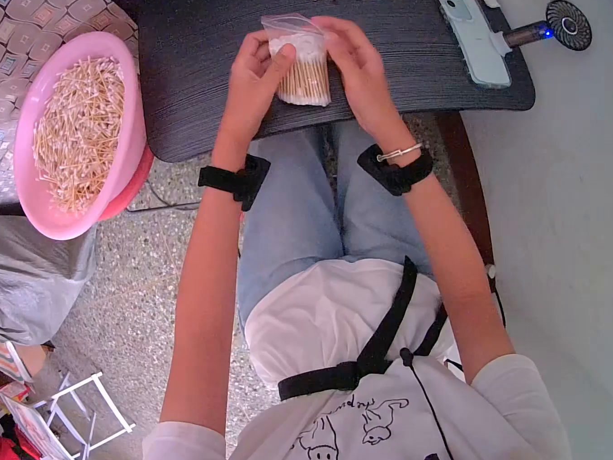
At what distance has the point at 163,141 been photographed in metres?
0.322

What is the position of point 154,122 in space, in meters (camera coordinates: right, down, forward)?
(-0.203, -0.152, 0.317)

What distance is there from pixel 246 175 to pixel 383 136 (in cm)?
15.8

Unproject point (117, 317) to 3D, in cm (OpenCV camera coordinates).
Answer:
(-78.6, 36.2, 92.1)

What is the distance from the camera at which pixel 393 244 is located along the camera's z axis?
40.0 cm

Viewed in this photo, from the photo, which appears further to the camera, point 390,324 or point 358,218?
point 358,218

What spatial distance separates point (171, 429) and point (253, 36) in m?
0.386

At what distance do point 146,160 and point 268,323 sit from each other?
0.328 meters

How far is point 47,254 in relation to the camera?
2.173 ft

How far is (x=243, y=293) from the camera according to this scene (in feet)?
1.459

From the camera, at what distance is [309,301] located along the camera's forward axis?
37.4cm

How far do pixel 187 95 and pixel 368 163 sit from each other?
25.3cm

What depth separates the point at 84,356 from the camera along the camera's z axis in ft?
3.211

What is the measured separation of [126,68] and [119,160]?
0.130 meters

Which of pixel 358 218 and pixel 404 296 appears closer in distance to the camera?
pixel 404 296

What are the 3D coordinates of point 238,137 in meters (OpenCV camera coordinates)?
(-0.068, -0.096, 0.267)

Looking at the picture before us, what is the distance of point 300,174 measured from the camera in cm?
42.7

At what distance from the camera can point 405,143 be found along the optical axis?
26.6cm

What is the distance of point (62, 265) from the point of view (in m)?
0.693

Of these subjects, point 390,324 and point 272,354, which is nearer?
point 390,324

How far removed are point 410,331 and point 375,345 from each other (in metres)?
0.060
